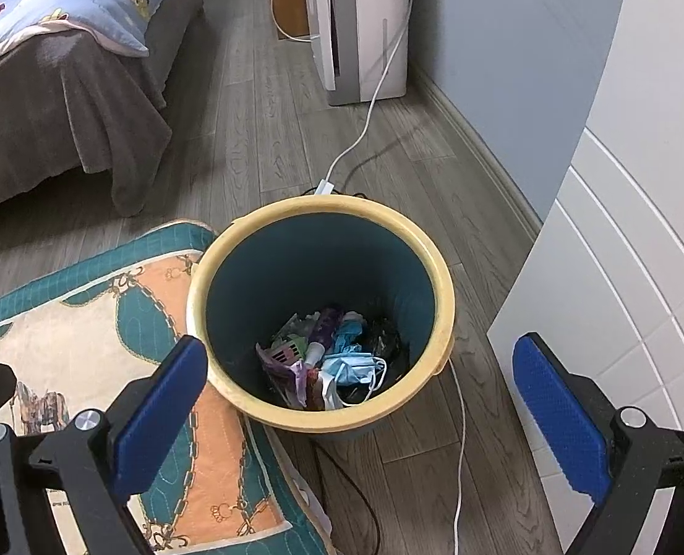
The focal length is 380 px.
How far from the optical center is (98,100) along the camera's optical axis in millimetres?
621

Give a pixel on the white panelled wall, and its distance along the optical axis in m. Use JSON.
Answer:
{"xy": [675, 326], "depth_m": 0.201}

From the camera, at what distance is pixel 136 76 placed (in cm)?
75.4

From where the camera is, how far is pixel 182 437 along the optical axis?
1.016 ft

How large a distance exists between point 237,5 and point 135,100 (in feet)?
5.35

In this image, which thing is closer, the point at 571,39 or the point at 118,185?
the point at 571,39

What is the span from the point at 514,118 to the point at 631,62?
1.573 ft

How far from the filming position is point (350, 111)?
39.07 inches

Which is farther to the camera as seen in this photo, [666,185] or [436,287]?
[436,287]

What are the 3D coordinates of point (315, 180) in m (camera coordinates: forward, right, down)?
(0.838, -0.060, -0.217)

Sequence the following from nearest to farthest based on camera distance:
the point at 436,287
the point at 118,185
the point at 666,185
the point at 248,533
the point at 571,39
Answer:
the point at 666,185 < the point at 248,533 < the point at 436,287 < the point at 571,39 < the point at 118,185

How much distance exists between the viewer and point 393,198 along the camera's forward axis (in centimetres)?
79.1

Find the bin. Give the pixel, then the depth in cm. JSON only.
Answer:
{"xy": [443, 283], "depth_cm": 35.7}

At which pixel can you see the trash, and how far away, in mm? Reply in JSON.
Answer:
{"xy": [334, 357], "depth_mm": 487}

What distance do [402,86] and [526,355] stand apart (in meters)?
1.07

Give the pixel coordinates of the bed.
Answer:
[25,79]

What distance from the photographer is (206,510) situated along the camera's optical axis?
0.27 meters

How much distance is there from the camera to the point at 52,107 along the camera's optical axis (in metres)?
0.59

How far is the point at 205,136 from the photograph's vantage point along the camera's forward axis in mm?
979

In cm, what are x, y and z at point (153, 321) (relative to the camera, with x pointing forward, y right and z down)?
(38.3, -20.8, 5.3)

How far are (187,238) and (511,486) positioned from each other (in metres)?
0.56
